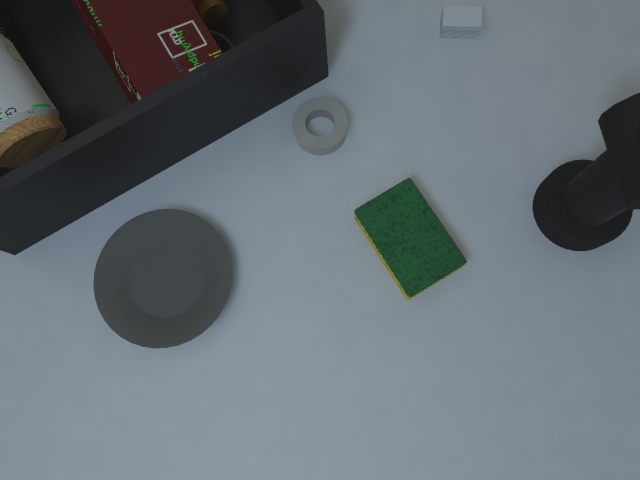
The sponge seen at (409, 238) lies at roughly 22.4 inches from the camera.
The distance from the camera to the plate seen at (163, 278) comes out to 23.5 inches.
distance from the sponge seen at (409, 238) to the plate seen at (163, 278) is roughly 10.3 inches
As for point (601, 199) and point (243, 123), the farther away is point (243, 123).
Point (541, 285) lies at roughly 22.7 inches from the camera.
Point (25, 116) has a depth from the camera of 20.4 inches.
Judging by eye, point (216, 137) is 24.7 inches from the camera.
